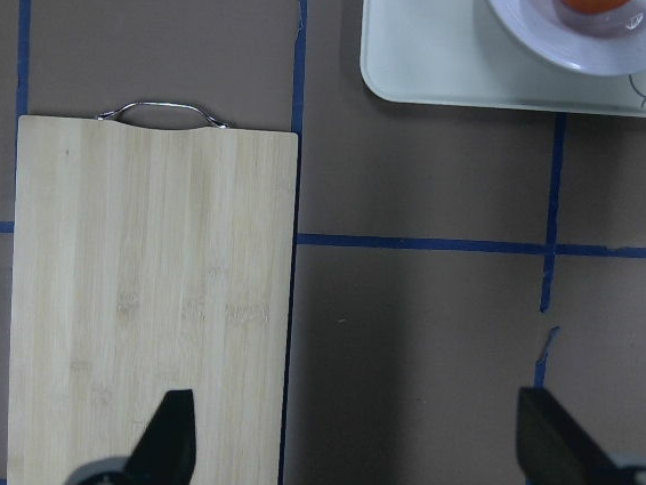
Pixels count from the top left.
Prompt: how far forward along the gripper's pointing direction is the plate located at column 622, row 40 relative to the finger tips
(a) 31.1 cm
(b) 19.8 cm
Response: (a)

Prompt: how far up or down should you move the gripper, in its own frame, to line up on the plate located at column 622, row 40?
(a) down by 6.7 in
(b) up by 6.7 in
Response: (b)

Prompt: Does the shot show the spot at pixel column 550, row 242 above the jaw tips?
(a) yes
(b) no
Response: (a)

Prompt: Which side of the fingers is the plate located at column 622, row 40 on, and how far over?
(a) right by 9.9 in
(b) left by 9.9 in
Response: (a)

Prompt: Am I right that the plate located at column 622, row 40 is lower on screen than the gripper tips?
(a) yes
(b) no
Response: (b)

